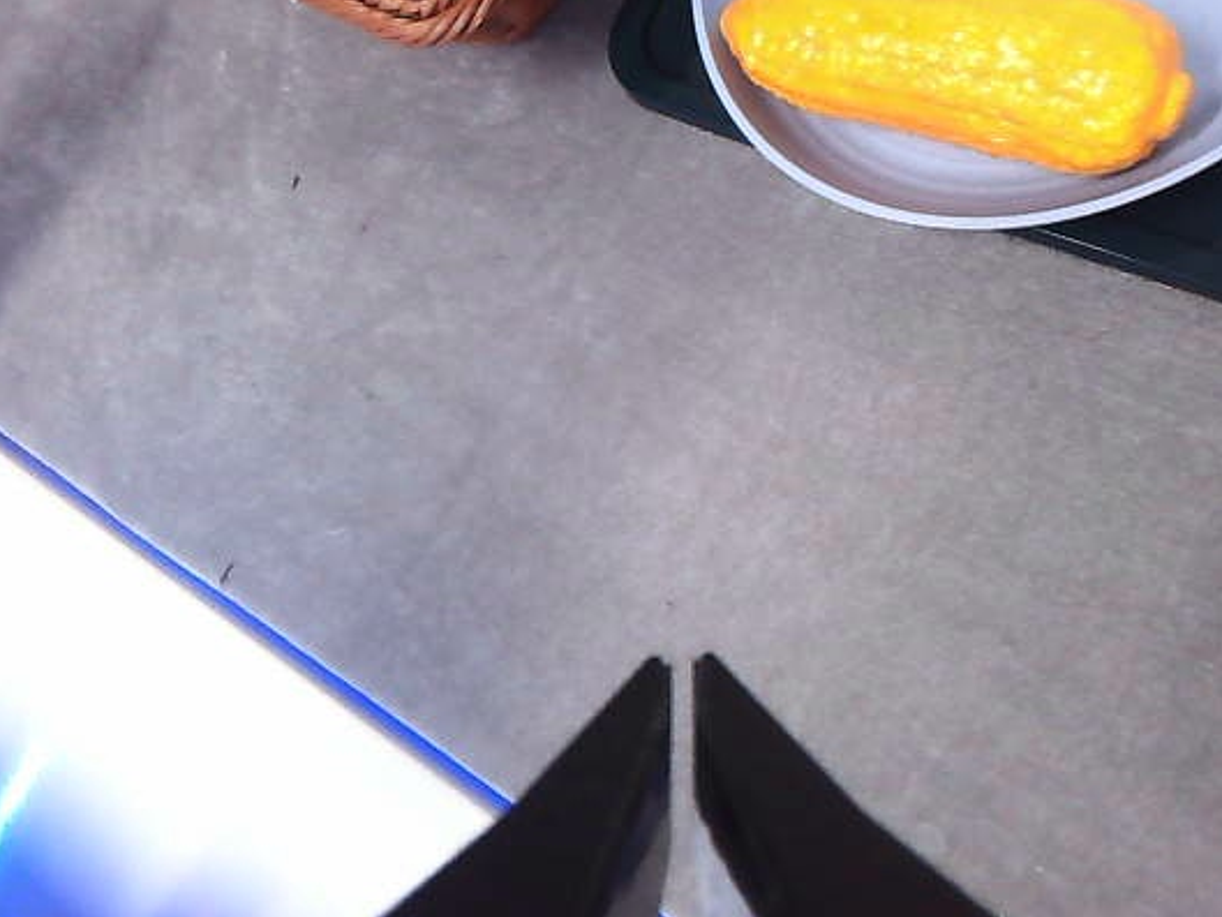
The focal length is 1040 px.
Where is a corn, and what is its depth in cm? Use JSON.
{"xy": [1066, 79], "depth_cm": 27.2}
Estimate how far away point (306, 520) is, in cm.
38.7
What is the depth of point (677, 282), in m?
0.35
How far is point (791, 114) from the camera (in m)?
0.34
